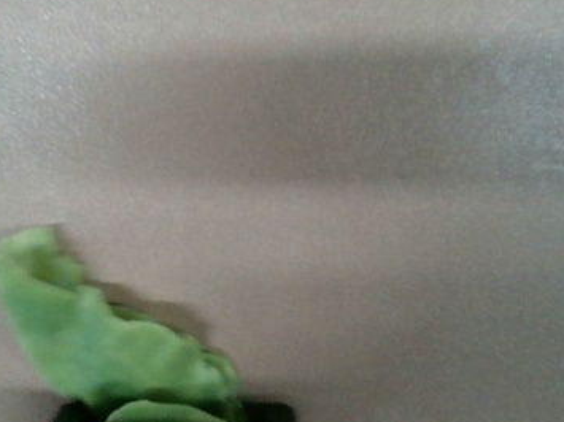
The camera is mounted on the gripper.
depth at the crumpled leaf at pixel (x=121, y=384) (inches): 5.4
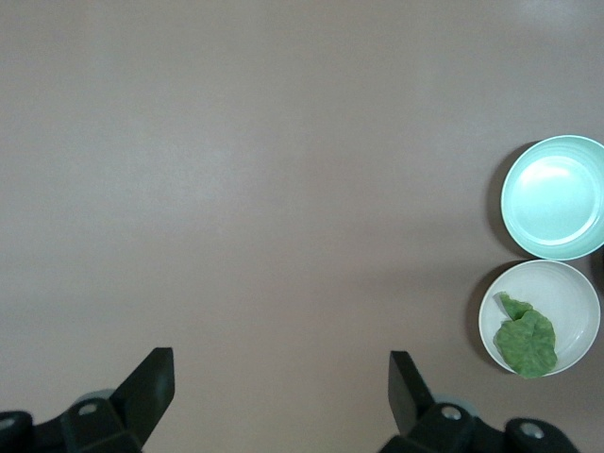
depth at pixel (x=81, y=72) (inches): 22.8
